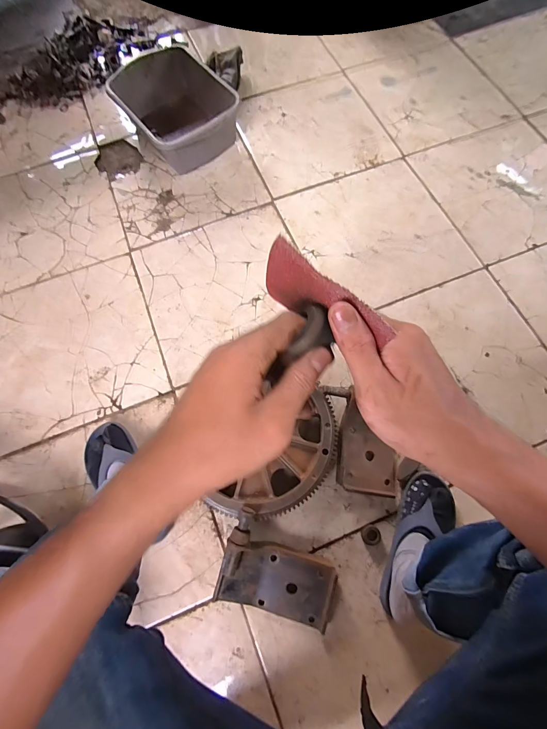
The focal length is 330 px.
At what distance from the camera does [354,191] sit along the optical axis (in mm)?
890

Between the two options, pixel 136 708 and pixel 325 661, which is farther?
pixel 325 661

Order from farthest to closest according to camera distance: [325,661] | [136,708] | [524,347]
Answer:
[524,347], [325,661], [136,708]

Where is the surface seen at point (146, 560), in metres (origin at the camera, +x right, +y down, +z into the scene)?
(-0.236, 0.366, 0.612)

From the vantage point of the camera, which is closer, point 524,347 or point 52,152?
point 524,347

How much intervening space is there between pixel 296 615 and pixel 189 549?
225 millimetres

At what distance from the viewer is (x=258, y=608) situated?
0.584 m

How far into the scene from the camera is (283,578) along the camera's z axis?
1.931ft

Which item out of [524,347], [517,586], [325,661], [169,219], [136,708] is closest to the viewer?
[136,708]

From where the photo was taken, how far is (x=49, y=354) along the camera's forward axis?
0.770 m

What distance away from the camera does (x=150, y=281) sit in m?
0.828

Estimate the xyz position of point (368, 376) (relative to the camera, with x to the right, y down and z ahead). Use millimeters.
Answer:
(54, 7, 187)

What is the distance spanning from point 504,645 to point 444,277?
2.405 ft

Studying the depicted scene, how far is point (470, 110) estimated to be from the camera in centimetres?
97.9

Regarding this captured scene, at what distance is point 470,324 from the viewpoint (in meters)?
0.766

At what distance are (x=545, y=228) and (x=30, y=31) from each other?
1.716 metres

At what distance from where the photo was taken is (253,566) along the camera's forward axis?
586mm

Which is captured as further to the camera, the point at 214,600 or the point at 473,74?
the point at 473,74

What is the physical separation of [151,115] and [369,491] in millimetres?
1174

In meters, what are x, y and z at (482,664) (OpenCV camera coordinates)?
(0.179, 0.257, 0.281)

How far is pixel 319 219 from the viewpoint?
86.2cm

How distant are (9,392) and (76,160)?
2.305 feet

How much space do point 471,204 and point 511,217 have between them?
0.345 feet
